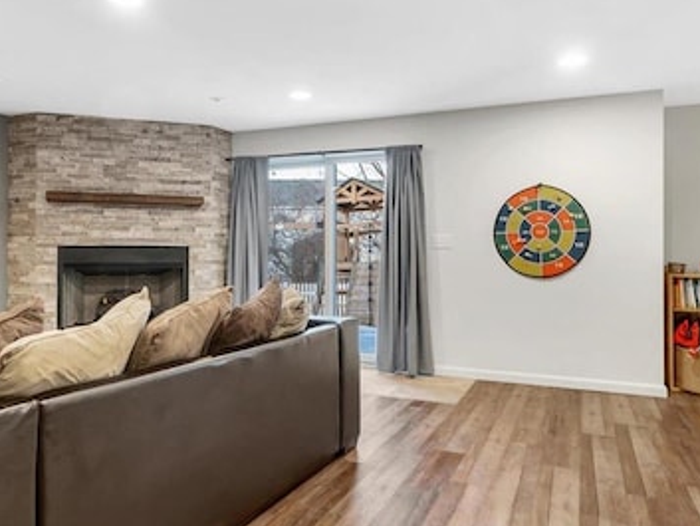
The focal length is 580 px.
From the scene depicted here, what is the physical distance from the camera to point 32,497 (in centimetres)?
145

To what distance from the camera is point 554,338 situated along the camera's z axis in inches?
196

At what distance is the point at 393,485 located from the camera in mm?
2831

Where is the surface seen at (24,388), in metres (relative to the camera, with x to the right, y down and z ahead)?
(-0.92, 0.35, 1.57)

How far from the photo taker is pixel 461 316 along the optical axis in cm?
526

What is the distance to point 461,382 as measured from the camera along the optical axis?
16.7ft

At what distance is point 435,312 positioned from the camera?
5.35 meters

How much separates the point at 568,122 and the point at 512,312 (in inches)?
64.7

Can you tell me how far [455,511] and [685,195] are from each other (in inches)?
153

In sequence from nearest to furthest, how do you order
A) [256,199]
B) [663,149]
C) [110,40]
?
[110,40] < [663,149] < [256,199]

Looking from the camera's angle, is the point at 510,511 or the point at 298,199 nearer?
the point at 510,511

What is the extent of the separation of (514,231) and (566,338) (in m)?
0.96

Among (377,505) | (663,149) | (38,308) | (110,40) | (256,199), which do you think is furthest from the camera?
(256,199)

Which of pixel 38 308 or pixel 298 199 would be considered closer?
pixel 38 308

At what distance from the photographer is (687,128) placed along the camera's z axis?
5.17 m

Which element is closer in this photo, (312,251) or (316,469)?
(316,469)

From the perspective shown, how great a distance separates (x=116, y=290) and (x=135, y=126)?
1.61 m

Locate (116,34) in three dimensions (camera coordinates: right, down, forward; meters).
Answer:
(-1.36, -1.32, 3.18)

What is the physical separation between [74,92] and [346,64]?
7.29ft

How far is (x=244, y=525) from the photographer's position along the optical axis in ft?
7.71

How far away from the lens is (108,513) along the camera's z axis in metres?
1.67

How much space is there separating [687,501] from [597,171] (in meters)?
2.75

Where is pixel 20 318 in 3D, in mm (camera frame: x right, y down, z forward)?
(-1054, 176, 1769)
